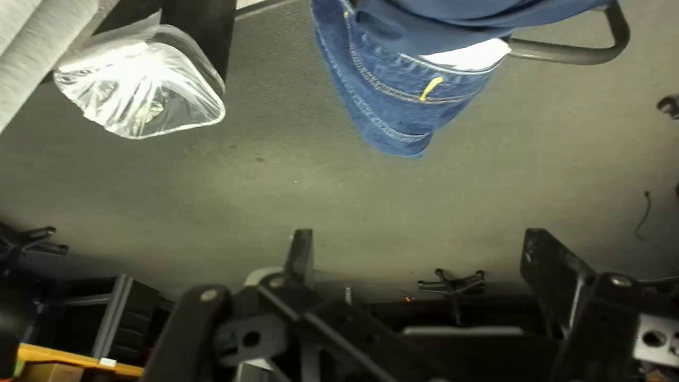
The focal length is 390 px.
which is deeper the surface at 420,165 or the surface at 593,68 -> the surface at 420,165
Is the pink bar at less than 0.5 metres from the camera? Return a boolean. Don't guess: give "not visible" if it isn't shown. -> not visible
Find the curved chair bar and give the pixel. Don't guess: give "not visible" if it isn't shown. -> 576,52
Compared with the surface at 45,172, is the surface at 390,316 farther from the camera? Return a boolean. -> true
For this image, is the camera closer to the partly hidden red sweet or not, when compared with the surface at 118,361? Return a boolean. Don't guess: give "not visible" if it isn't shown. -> not visible
